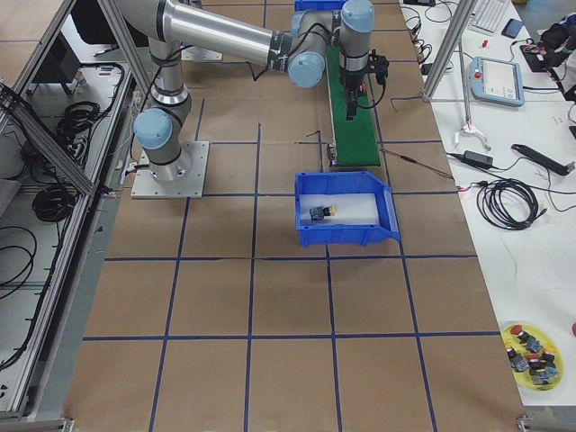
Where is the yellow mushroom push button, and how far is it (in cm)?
(317, 213), 107.9 cm
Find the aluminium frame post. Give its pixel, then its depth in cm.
(462, 17), 109.9 cm
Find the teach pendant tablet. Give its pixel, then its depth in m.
(490, 80), 1.522 m
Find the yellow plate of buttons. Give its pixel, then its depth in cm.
(535, 357), 94.9 cm
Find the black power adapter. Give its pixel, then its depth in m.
(471, 157), 1.327 m
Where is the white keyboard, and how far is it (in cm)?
(490, 18), 177.1 cm
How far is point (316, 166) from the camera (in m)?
1.239
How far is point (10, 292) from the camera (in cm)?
167.1
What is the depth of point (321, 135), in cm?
131.1
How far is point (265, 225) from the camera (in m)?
1.120
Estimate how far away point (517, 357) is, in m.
0.946
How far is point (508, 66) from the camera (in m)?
1.589
